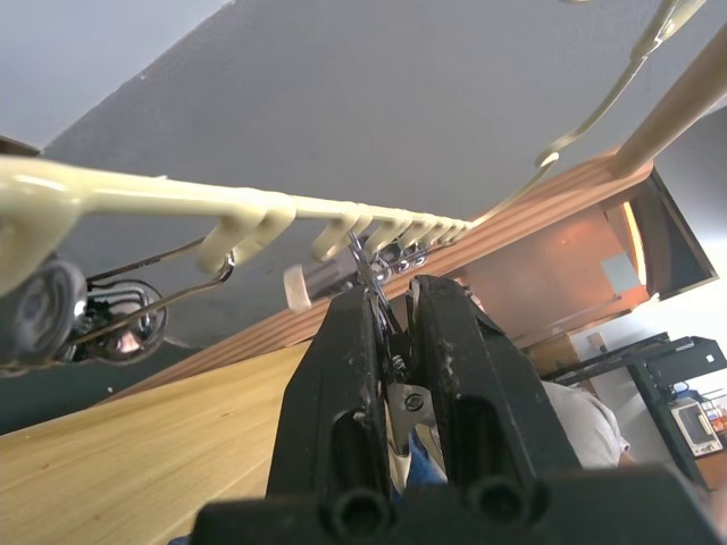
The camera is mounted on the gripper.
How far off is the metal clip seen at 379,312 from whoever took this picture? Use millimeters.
~95 millimeters
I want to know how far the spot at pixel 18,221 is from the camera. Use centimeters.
~4.5 centimeters
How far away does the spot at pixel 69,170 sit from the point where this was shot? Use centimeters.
~4.6 centimeters
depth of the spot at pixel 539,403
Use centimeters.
~6.5 centimeters
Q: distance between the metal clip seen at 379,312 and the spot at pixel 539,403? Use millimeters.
~39 millimeters
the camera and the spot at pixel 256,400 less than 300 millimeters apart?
No
